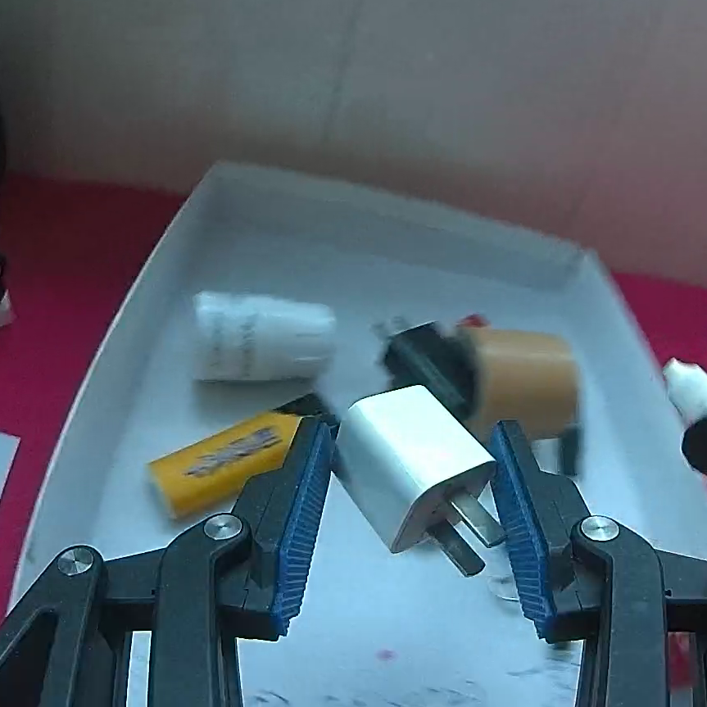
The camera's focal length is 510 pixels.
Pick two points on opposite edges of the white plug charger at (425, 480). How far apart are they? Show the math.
True span ≈ 3.0 cm
Endpoints: (369, 523), (478, 441)
Span in the image = √((478 - 369)² + (523 - 441)²) = 136 px
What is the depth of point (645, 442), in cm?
23.4
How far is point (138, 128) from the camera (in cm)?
27.4
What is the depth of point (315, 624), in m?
0.144
